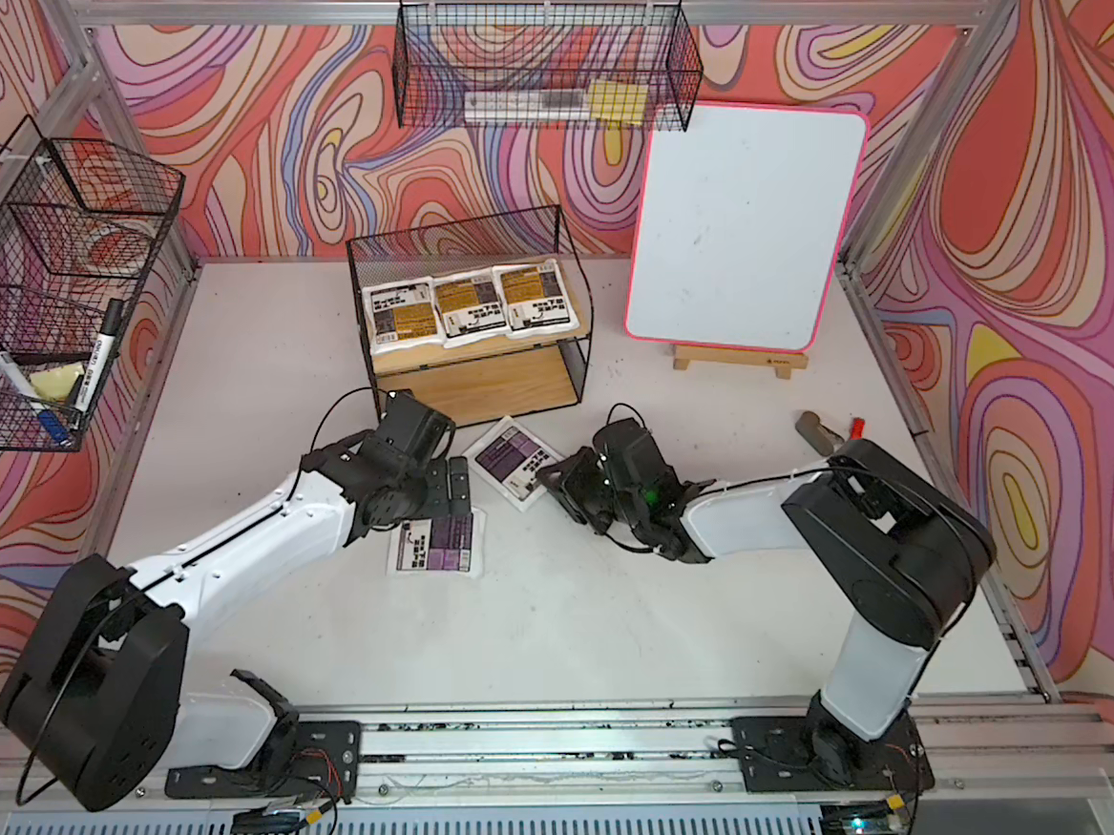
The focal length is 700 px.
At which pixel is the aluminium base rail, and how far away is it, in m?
(363, 787), 0.741 m
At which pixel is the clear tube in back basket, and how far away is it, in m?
(493, 105), 0.831 m
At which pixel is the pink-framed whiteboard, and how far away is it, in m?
(740, 240), 0.969 m
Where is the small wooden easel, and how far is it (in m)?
(782, 363), 1.030 m
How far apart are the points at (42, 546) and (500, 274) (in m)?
0.674
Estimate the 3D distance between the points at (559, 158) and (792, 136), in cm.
34.7
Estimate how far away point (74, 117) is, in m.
0.884
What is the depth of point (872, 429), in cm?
100.9
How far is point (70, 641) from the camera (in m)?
0.432
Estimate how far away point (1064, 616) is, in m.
0.824
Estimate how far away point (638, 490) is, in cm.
74.8
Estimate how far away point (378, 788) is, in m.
0.732
